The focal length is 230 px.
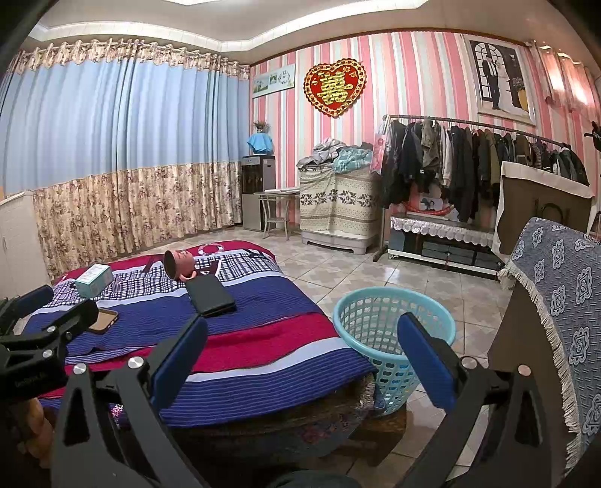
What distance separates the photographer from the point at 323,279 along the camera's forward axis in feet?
5.622

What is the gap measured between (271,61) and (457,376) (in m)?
3.840

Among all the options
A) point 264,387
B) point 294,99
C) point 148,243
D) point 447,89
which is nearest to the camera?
point 264,387

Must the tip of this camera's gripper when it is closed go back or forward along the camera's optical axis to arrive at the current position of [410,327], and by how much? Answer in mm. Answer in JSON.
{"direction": "back", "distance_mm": 34}

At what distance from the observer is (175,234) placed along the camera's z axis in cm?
260.3

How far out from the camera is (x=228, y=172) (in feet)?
9.856

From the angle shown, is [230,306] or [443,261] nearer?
[230,306]

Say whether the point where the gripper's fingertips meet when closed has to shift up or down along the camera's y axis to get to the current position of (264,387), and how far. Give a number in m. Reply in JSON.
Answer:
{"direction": "down", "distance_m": 0.154}

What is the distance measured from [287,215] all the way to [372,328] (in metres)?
2.503

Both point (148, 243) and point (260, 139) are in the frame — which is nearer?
point (148, 243)

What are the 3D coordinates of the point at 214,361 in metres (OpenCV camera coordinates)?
(-0.129, 0.172, 0.299)

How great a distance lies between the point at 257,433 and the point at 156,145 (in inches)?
112.23

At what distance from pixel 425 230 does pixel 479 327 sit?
1060 millimetres

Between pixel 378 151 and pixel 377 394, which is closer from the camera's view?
pixel 377 394

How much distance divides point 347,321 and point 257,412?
310 millimetres

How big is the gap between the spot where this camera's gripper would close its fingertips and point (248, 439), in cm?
24.9

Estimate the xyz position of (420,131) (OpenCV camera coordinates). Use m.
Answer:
(1.025, -0.986, 1.613)

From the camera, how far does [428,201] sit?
2079 millimetres

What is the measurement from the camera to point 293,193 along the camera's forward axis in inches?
103.08

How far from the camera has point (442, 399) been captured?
0.060m

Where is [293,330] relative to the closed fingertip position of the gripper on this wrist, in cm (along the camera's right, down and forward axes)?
(-1.3, 10.6, 24.7)

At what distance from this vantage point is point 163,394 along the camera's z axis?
0.198ft

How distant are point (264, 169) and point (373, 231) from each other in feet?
5.358

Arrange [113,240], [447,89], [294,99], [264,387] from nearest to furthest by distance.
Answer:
[264,387]
[447,89]
[113,240]
[294,99]

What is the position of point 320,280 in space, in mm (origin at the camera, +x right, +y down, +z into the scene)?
(147, 247, 1698)

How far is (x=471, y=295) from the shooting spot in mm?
1347

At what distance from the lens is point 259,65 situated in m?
2.744
